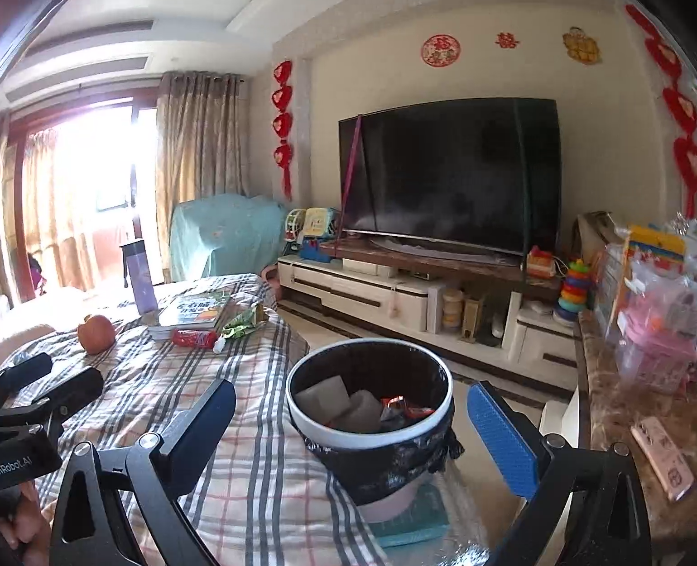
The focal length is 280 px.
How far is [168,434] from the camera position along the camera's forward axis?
2.48 inches

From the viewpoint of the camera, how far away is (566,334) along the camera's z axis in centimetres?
76.9

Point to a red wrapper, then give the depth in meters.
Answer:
[193,337], 0.435 meters

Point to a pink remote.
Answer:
(661,457)

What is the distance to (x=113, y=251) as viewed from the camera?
272.4cm

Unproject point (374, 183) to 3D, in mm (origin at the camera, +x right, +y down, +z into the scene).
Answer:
(142, -550, 1472)

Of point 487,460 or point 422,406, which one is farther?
point 487,460

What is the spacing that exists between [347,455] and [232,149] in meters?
2.973

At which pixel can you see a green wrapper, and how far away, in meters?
[240, 328], 0.458 meters

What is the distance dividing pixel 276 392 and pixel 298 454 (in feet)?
0.327

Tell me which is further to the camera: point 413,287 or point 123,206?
point 123,206

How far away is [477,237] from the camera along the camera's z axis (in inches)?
45.53

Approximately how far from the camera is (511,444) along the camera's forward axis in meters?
0.065

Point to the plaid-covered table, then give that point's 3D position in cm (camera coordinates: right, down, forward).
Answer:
(252, 443), at (-10.2, 16.8, 24.8)

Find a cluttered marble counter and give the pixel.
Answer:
[628, 397]

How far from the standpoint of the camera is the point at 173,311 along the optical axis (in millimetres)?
535

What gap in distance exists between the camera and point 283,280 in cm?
193.8

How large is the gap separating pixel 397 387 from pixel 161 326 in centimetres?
46.3

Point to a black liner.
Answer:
(382,467)

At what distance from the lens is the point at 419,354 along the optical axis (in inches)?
14.79

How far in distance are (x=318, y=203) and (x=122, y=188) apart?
2.822 m

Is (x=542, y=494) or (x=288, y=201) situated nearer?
(x=542, y=494)

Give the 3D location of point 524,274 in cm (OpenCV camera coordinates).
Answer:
(67.6, -4.3, 91.9)
